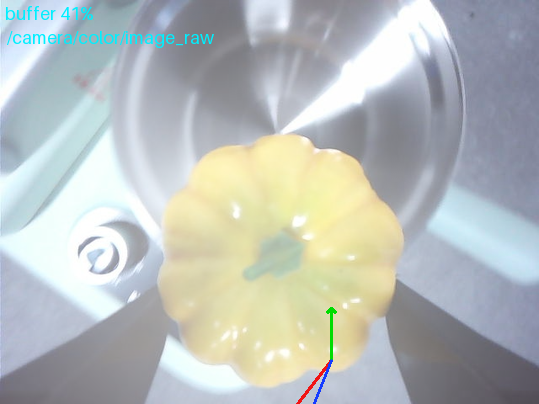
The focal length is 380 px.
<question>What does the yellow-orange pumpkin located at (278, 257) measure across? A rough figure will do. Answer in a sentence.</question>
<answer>The real-world width of the yellow-orange pumpkin located at (278, 257) is close to 7 centimetres.</answer>
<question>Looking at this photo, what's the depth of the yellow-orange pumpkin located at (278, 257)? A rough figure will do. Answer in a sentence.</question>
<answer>The depth of the yellow-orange pumpkin located at (278, 257) is 11 centimetres.</answer>
